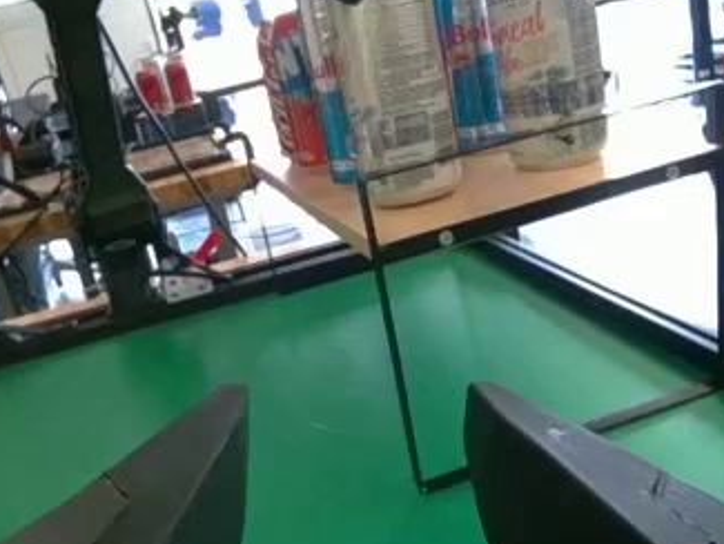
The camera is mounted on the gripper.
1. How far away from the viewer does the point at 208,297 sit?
81.3 cm.
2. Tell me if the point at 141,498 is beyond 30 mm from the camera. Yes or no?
Yes
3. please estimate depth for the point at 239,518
It's about 9.3 cm away.
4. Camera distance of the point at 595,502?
Depth: 7.0 cm.
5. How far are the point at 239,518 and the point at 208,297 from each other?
They're about 73.7 cm apart.
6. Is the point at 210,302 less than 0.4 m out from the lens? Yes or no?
No
